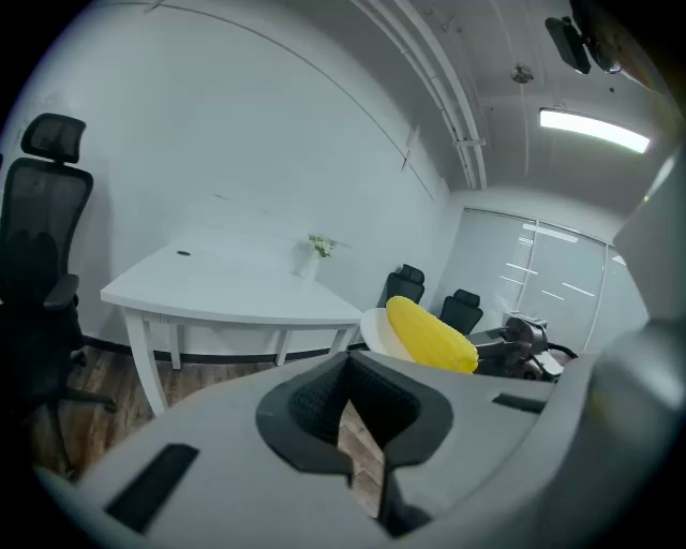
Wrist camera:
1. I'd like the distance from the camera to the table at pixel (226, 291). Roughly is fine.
Approximately 49 centimetres.
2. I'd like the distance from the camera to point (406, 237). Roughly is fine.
Approximately 192 centimetres.
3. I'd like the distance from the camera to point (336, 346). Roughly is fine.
Approximately 76 centimetres.
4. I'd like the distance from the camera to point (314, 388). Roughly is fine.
Approximately 7 centimetres.
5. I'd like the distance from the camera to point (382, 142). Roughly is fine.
Approximately 125 centimetres.
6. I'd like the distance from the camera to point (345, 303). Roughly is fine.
Approximately 87 centimetres.
